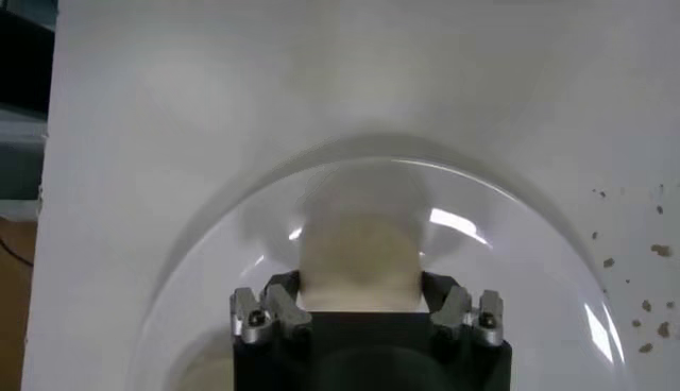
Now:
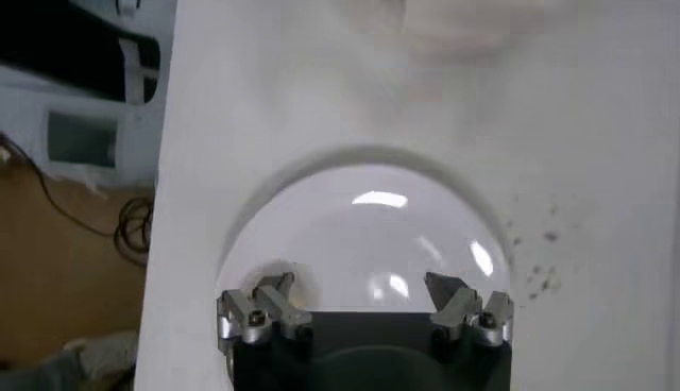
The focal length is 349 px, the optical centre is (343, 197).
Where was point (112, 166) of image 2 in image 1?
hidden
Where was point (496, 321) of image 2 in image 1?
on the gripper
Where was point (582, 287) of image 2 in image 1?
out of view
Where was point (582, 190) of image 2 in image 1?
out of view
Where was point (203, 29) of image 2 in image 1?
out of view
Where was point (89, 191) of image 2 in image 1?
hidden
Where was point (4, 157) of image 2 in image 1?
out of view
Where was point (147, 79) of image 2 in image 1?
hidden
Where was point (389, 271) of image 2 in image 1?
hidden
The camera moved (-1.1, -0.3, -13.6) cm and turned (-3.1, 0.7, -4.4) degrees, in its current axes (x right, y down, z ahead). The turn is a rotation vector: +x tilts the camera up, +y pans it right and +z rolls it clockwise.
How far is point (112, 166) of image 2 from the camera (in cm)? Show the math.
In image 1: hidden, so can't triangulate
Depth by eye ≈ 87.0 cm
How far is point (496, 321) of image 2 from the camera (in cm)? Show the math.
In image 1: it moves with the camera, so can't triangulate
Depth by eye ≈ 15.2 cm
